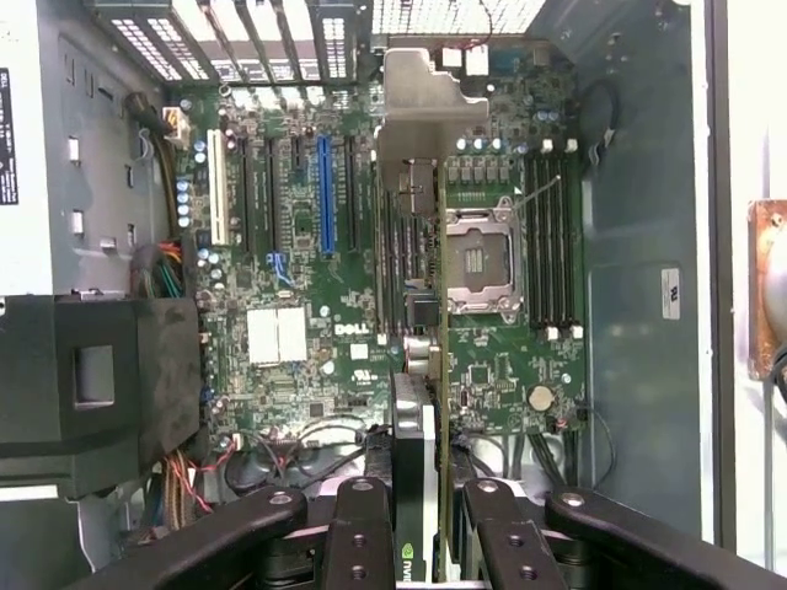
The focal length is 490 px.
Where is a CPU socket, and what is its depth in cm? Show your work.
Pixel: (485, 242)
Endpoints: (483, 209), (483, 312)
Span in the image = 312 − 209 = 103 px
True span ≈ 8.2 cm
Distance = focal length × true span ÷ span in the image = 490 × 8.2 ÷ 103 = 39.0 cm
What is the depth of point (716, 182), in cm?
24.6
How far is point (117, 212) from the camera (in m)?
0.297
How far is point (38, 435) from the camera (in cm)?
23.0
